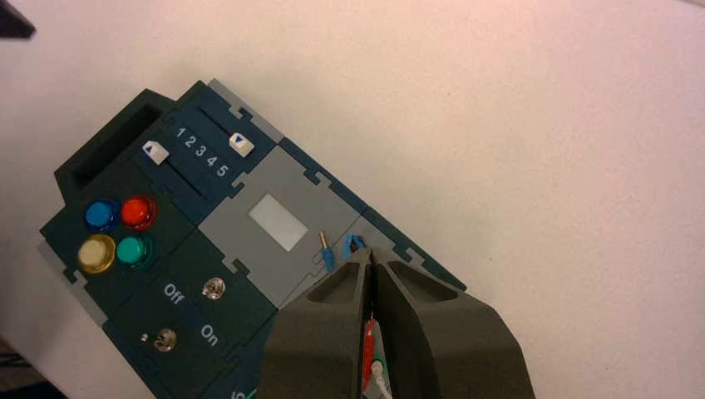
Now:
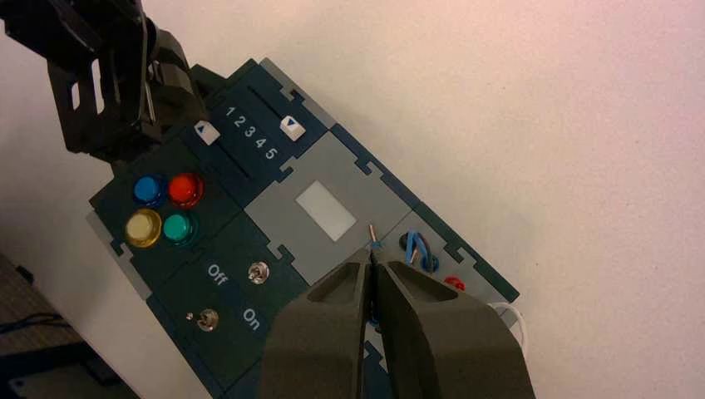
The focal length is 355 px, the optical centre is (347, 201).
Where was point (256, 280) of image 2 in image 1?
[212, 296]
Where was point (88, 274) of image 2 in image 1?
[45, 307]
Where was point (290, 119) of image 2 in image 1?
[238, 136]
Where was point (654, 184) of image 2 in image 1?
[590, 175]
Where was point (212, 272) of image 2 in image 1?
[168, 291]
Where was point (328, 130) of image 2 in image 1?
[277, 145]
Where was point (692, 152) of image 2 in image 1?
[620, 144]
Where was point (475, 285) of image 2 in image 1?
hidden
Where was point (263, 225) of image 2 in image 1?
[218, 241]
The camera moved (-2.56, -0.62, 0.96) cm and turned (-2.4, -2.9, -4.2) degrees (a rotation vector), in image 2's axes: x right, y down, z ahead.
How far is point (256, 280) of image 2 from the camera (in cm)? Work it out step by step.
Same point in image 1: (212, 296)
Lens distortion: small
Corrected for the turn = (212, 296) rotated by (2.4, 2.9, 4.2) degrees = (228, 270)
Shift in x = 228 - 256 = -28 px
Pixels from centre = 228 - 347 = -119 px
Depth = (focal length × move right - pixels from centre × move ahead) / shift = (355 × (-2.56) - (-119) × 0.96) / (-28) = (-908.8 - (-114.24)) / (-28) = -794.56 / (-28) = 28.4 cm
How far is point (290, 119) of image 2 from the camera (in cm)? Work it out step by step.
Same point in image 1: (238, 136)
Lens distortion: small
Corrected for the turn = (238, 136) rotated by (2.4, 2.9, 4.2) degrees = (262, 114)
Shift in x = 262 - 290 = -28 px
Pixels from centre = 262 - 347 = -85 px
Depth = (focal length × move right - pixels from centre × move ahead) / shift = (355 × (-2.56) - (-85) × 0.96) / (-28) = (-908.8 - (-81.6)) / (-28) = -827.2 / (-28) = 29.5 cm
